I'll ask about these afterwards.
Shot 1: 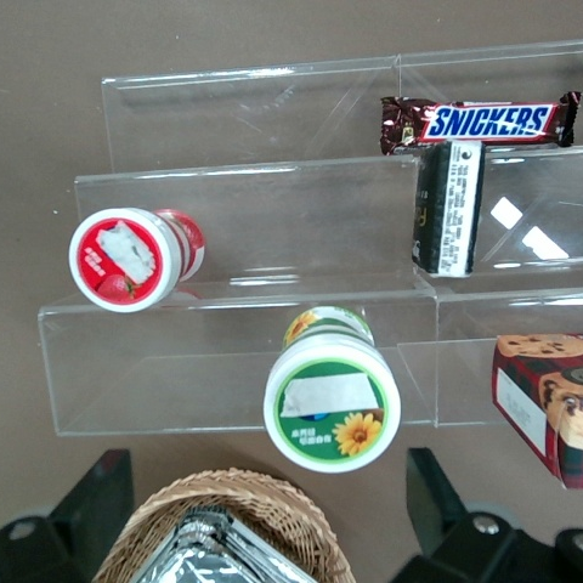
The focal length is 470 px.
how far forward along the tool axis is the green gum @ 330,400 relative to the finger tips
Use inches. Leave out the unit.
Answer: 1.2
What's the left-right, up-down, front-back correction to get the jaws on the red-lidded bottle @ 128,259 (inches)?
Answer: left 3.1; up 2.3; forward 3.7
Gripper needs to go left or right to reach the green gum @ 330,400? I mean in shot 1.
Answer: right
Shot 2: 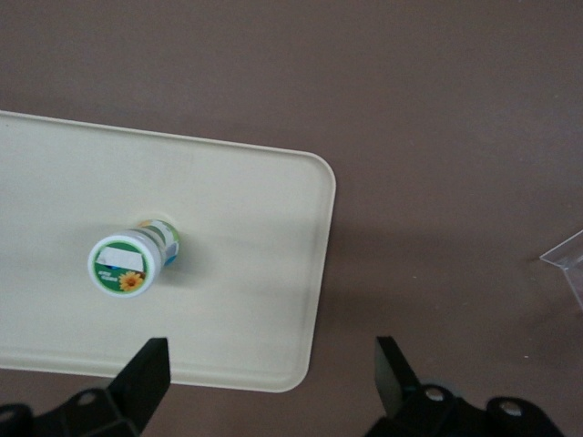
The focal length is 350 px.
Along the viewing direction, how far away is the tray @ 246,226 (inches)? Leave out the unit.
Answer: 14.6
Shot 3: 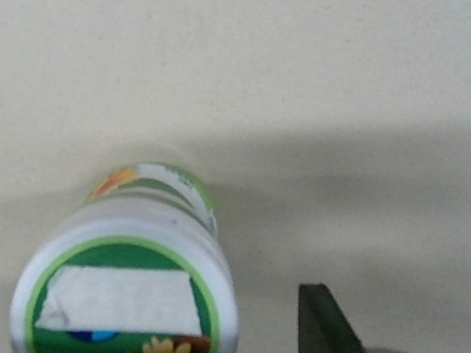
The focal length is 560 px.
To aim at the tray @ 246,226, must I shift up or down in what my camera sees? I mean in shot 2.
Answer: up
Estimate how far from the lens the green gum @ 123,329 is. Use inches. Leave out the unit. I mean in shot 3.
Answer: 5.0
